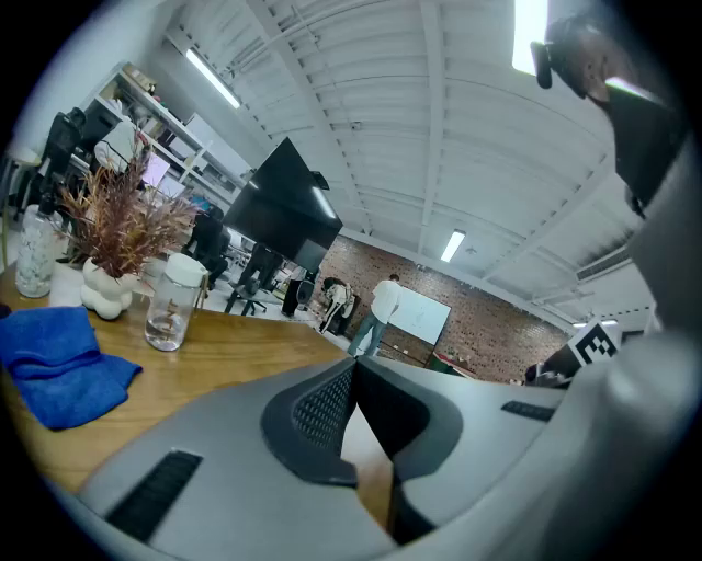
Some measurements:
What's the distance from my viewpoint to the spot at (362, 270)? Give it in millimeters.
around 3893 millimeters
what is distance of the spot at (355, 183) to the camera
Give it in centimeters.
around 270.7 centimeters
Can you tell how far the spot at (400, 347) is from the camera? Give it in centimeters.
around 321.6 centimeters
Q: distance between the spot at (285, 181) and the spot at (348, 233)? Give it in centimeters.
around 329.1 centimeters
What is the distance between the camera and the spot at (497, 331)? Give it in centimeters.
around 285.3 centimeters
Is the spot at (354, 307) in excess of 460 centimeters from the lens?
no
